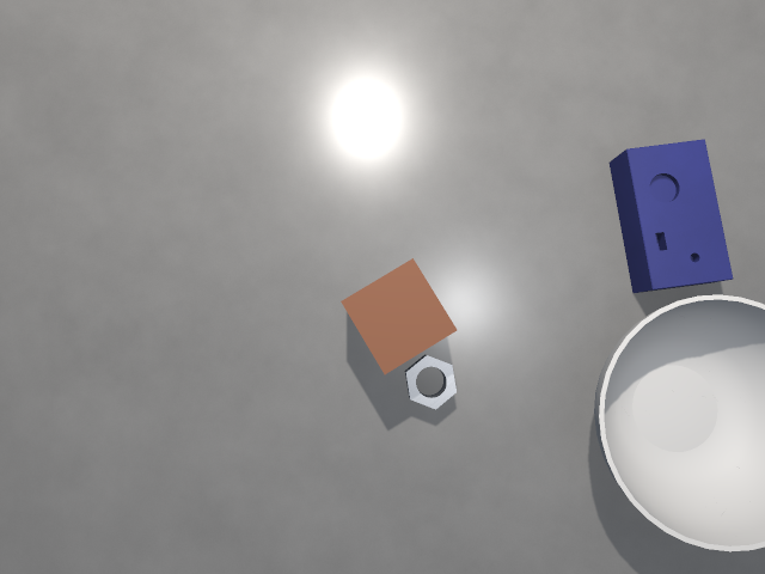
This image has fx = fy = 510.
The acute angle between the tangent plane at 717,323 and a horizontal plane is 57 deg.
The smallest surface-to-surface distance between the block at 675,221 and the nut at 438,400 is 5.7 inches.
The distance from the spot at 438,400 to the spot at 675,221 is 8.0 inches.
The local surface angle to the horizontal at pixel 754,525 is 71 deg.
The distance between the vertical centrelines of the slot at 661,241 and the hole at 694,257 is 1.0 inches.
